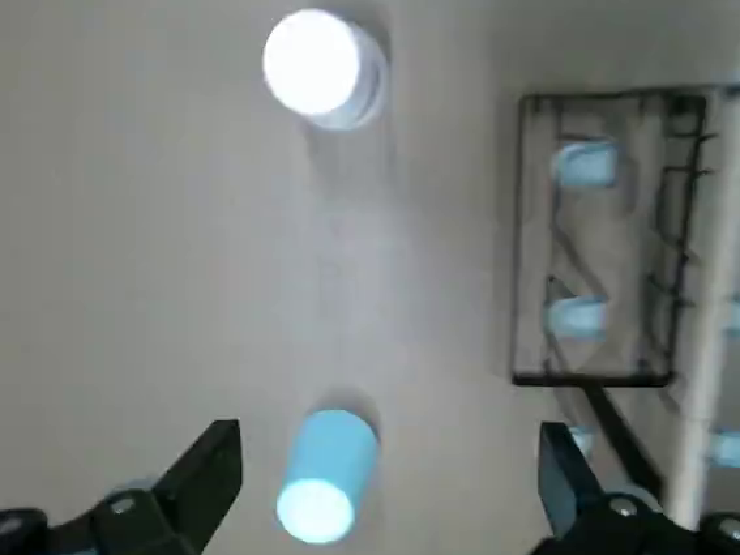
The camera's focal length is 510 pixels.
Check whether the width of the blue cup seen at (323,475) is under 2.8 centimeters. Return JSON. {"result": false}
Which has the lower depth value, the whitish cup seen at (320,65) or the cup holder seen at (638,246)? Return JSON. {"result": "whitish cup"}
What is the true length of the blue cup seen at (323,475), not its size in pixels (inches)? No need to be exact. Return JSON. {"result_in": 4}
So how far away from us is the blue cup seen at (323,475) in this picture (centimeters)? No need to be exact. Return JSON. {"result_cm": 37}
